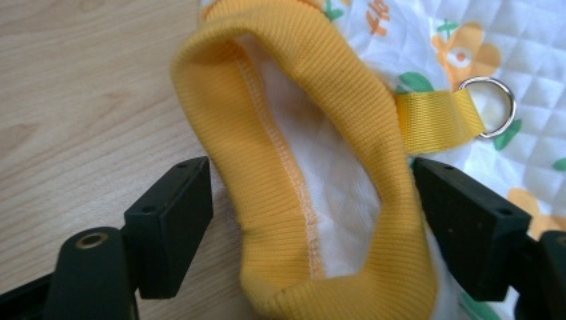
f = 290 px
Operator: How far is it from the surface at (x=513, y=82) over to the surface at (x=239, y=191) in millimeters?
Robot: They're about 114 millimeters apart.
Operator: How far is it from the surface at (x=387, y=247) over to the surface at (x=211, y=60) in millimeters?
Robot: They're about 76 millimeters apart.
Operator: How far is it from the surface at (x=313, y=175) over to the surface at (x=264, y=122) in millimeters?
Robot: They're about 24 millimeters apart.
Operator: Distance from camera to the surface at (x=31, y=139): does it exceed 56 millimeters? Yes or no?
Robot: Yes.
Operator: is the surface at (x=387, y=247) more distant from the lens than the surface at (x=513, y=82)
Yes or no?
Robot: No.
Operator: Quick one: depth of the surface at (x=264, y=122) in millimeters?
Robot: It's roughly 99 millimeters from the lens.
